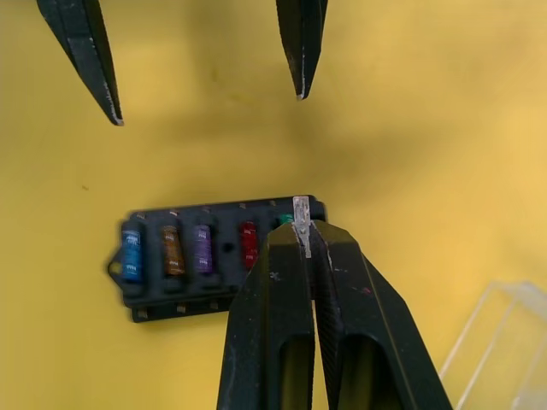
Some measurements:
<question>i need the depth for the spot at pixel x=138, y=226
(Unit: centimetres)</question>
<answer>Approx. 14.4 cm</answer>
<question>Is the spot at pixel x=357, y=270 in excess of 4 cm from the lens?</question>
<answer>Yes</answer>
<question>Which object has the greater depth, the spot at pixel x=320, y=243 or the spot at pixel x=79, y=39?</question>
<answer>The spot at pixel x=79, y=39</answer>
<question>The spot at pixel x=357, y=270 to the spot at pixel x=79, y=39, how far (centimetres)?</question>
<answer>Approx. 11.3 cm</answer>
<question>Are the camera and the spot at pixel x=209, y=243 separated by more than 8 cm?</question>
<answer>Yes</answer>
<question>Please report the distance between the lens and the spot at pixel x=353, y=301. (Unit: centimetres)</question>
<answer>Approx. 6.3 cm</answer>
